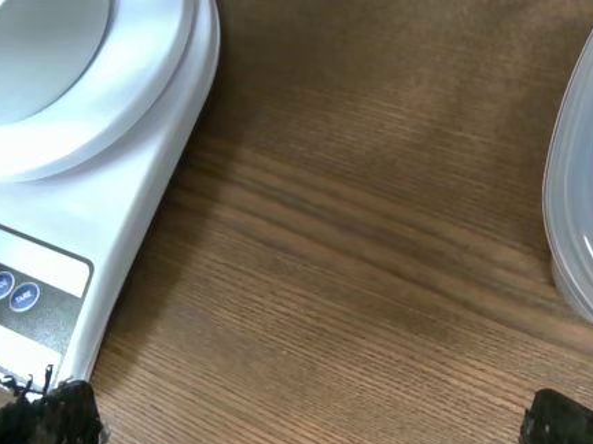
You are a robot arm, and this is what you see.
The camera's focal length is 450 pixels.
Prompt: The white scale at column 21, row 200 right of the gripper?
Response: no

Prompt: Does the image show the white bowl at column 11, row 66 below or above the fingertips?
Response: above

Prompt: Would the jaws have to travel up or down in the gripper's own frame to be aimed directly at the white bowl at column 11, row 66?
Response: up

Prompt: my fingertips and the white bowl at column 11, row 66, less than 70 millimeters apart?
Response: no

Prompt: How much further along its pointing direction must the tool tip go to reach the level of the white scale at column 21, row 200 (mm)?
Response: 111

